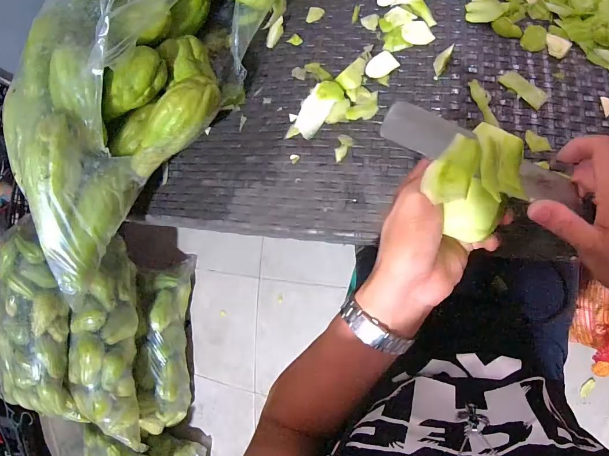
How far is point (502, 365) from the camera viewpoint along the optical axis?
0.313 m

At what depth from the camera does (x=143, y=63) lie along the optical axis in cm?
34.9

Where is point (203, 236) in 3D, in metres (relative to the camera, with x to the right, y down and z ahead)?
(-0.360, 0.031, 1.232)

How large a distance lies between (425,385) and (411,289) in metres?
0.139

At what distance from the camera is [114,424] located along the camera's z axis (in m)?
0.823

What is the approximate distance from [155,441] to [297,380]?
1135 mm

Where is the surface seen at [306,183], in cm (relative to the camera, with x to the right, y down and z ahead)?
(0.2, -4.8, 38.8)

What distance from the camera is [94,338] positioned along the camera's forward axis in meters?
0.847

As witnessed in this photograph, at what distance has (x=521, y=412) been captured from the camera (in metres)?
0.241

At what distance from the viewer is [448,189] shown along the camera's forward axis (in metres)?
0.202

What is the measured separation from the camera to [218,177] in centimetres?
43.0

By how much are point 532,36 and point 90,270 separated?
57.7 centimetres

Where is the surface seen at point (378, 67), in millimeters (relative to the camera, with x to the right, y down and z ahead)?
(79, -189, 383)

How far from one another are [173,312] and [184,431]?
465mm

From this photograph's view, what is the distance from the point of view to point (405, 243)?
9.50 inches

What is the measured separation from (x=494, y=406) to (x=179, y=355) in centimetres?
105.0

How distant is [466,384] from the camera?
322mm

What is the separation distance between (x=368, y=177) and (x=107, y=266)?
88.2cm
